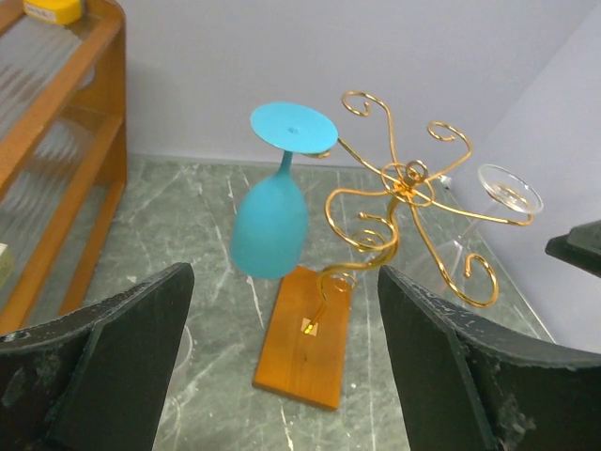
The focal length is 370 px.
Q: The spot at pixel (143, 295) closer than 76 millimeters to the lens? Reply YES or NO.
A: NO
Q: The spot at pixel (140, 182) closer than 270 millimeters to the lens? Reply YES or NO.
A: NO
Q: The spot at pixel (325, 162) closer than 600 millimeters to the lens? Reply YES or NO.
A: NO
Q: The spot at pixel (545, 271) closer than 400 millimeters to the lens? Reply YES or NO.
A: NO
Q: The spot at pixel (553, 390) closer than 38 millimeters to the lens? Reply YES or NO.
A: NO
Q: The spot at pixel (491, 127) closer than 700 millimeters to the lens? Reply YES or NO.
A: NO
